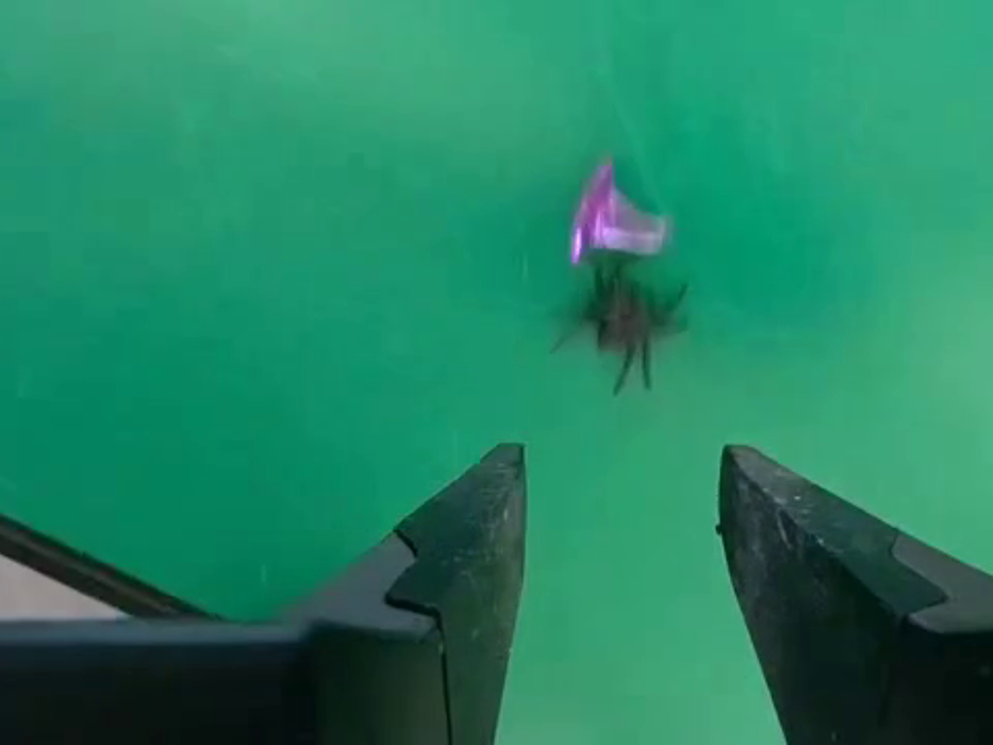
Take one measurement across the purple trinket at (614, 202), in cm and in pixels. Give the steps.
Physical span ~ 2.1 cm
Edges: (609, 159), (621, 252)
Apparent span = sqrt((621 - 609)**2 + (252 - 159)**2) = 94 px
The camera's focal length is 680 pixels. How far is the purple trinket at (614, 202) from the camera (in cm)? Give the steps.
Distance = focal length * physical span / apparent span = 680 * 2.1 / 94 = 15.2 cm
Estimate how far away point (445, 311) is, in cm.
17.1
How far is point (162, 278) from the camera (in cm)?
18.0
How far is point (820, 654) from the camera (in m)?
0.07
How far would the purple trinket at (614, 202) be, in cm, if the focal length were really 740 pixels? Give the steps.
Distance = focal length * physical span / apparent span = 740 * 2.1 / 94 = 16.5 cm
